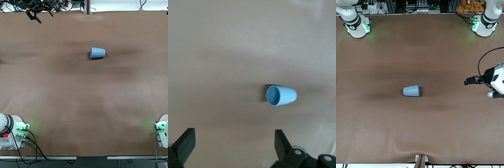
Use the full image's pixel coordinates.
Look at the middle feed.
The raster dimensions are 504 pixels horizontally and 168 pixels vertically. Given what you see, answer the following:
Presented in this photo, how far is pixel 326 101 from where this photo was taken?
2.452ft

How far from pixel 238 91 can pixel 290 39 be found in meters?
0.278

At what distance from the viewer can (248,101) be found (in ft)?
1.731

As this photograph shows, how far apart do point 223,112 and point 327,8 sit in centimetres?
57.3

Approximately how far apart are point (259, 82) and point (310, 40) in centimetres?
27.7

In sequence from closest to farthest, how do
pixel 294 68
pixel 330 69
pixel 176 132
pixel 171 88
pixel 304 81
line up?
pixel 171 88 < pixel 176 132 < pixel 294 68 < pixel 304 81 < pixel 330 69

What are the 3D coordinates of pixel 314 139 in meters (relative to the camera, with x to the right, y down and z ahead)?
(0.364, 0.327, 0.813)

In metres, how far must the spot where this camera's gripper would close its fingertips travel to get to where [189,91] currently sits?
0.313

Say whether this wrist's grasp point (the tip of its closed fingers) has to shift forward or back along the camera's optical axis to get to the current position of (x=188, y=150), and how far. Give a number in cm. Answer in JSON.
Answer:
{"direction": "back", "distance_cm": 3.0}

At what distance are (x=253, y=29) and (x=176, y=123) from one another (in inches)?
15.79

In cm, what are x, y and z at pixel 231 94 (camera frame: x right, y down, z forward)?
(-7.5, 3.6, 48.4)

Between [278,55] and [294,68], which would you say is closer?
[278,55]

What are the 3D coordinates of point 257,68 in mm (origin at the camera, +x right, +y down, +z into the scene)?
(19, -56, 500)

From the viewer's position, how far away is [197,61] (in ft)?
1.316

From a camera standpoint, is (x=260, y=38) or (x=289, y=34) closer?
(x=260, y=38)

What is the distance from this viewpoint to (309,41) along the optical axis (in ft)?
1.864

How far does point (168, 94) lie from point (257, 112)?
336mm

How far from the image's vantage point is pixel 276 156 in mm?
704

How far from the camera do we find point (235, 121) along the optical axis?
0.529 metres

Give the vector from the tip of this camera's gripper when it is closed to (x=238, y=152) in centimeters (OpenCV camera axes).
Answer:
(-3.9, 23.5, 42.2)

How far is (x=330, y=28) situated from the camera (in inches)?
23.47

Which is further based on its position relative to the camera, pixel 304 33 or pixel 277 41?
pixel 304 33

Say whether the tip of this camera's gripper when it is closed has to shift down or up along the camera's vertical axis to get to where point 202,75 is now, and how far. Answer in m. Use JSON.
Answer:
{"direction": "up", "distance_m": 0.090}

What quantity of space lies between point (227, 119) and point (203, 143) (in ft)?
0.404

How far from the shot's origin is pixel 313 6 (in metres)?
0.523

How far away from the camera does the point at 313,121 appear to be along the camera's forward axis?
0.753 meters

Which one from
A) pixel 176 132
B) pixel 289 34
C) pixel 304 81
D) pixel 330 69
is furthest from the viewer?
pixel 330 69
